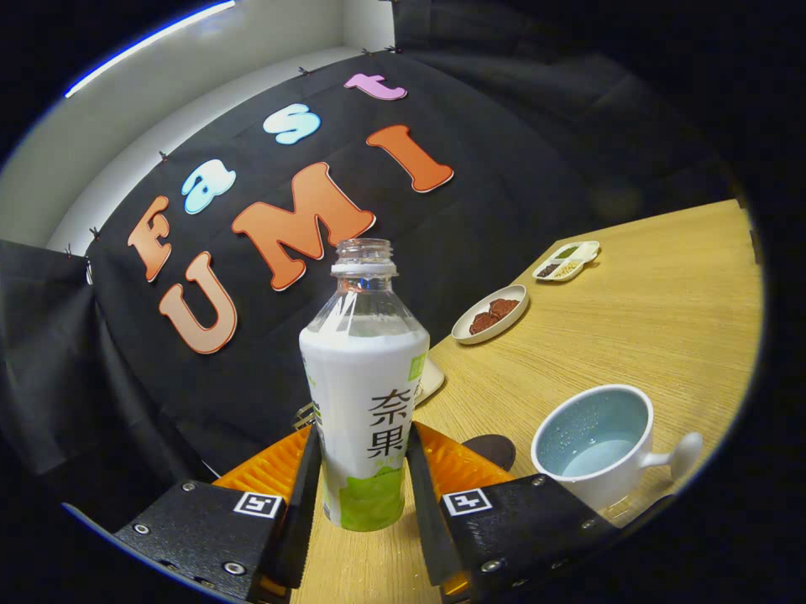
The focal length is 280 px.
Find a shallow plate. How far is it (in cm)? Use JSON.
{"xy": [511, 292], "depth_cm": 54.4}
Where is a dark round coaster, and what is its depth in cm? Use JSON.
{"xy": [493, 445], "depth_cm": 20.4}
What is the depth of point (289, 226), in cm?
71.1
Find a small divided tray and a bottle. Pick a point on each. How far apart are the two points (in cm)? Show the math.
Small divided tray: pixel (575, 254), depth ~ 47.0 cm
Bottle: pixel (366, 338), depth ~ 9.6 cm
Gap in the image plane ~ 49.4 cm
Depth gap = 47.0 - 9.6 = 37.4 cm
Straight-line distance = sqrt(gap in the image plane**2 + depth gap**2) = sqrt(49.4**2 + 37.4**2) = 62.0 cm
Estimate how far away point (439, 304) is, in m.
0.709
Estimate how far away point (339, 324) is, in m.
0.101
